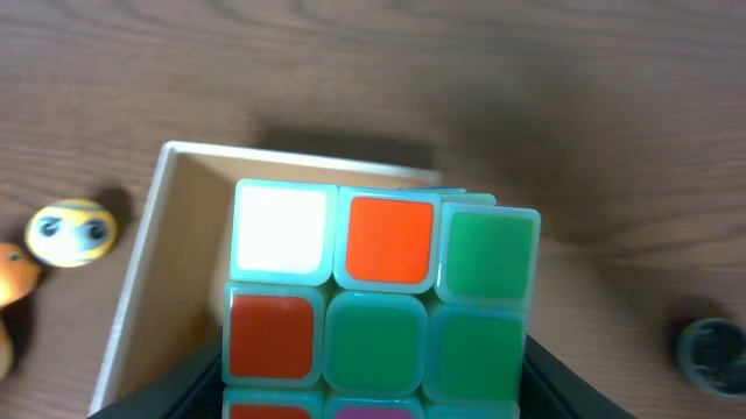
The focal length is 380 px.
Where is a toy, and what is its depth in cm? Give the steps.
Pixel: (71, 231)
Endpoints: (71, 199), (71, 267)
Size in pixels = 267 - 199 = 68 px
True size ≈ 5.7 cm
Distance = focal length * true size / size in pixels = 380 * 5.7 / 68 = 31.9 cm
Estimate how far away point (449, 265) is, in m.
0.07
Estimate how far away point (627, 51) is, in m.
0.35
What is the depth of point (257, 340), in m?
0.07
